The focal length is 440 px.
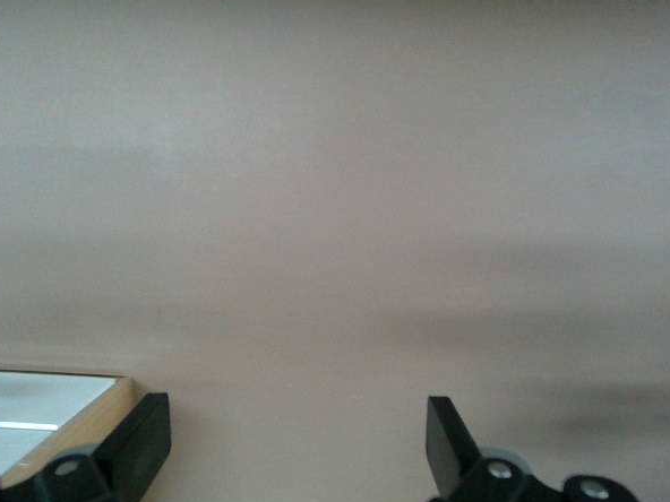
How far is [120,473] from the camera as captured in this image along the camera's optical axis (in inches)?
4.54

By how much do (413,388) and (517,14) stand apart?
0.406 meters

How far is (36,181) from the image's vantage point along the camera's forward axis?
487mm

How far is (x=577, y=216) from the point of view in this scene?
1.491 feet

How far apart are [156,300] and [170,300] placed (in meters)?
0.016

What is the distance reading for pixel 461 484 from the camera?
103 millimetres

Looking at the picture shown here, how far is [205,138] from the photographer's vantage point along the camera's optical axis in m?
0.466

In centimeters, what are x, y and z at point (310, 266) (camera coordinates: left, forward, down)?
(2.7, 48.2, 1.7)

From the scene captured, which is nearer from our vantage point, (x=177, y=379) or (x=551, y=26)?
(x=551, y=26)

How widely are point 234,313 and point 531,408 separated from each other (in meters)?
0.350

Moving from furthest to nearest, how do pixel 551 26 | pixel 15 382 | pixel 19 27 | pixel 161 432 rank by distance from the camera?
pixel 15 382 > pixel 19 27 > pixel 551 26 > pixel 161 432

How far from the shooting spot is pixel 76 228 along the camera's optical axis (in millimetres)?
493

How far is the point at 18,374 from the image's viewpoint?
0.512m

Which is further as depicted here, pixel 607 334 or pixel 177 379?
pixel 177 379

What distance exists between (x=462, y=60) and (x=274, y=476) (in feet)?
1.686

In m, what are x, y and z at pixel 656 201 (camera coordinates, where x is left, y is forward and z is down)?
(-0.330, 0.447, -0.051)

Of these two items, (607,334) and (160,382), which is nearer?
(607,334)

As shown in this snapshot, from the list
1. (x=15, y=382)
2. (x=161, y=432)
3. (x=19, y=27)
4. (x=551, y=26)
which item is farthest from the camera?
(x=15, y=382)

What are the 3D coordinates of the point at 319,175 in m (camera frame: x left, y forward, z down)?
(0.016, 0.465, -0.080)

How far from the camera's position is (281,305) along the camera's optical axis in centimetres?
49.1

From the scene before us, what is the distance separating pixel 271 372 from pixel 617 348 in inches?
15.07

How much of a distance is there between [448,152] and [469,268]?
0.125m

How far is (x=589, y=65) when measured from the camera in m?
0.430
